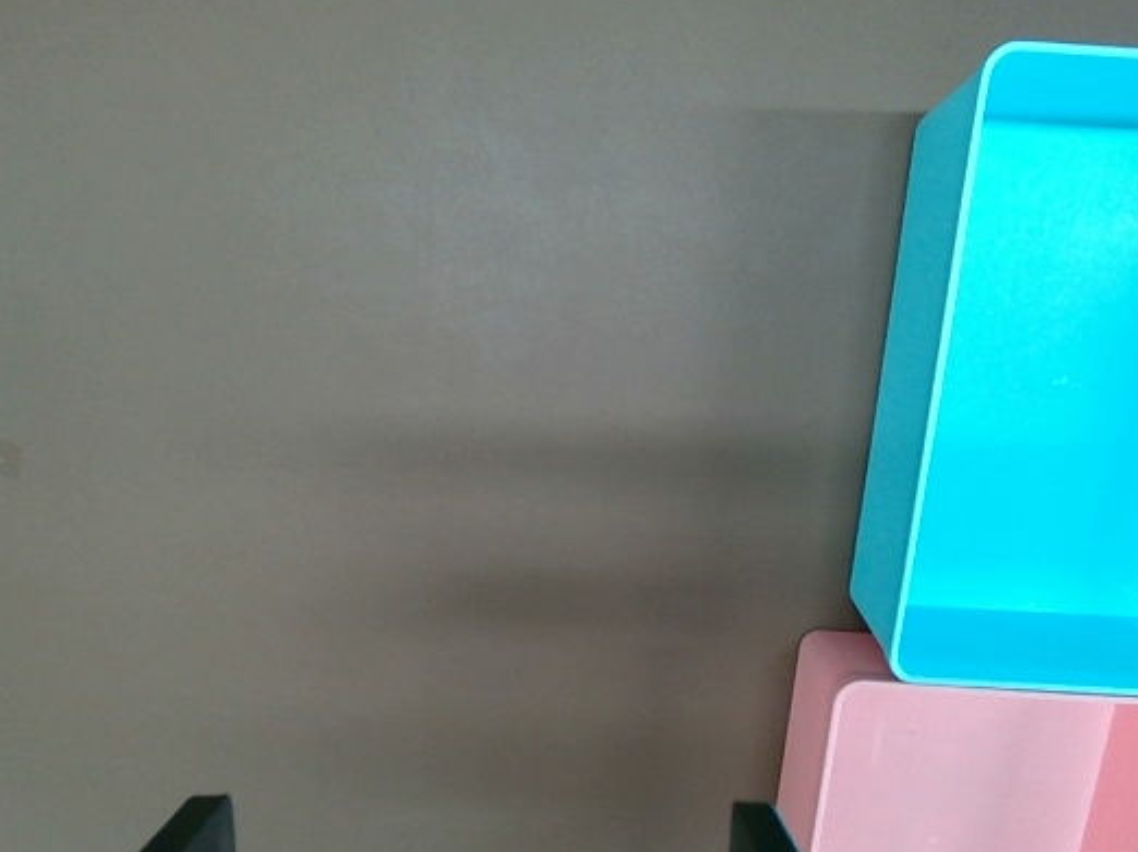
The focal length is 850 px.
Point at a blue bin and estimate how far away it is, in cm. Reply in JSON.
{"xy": [1047, 545], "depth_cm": 54.1}
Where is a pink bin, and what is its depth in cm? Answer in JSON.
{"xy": [1027, 822], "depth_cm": 58.3}
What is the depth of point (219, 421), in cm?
52.9
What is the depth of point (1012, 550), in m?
0.542
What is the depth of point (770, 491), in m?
0.535
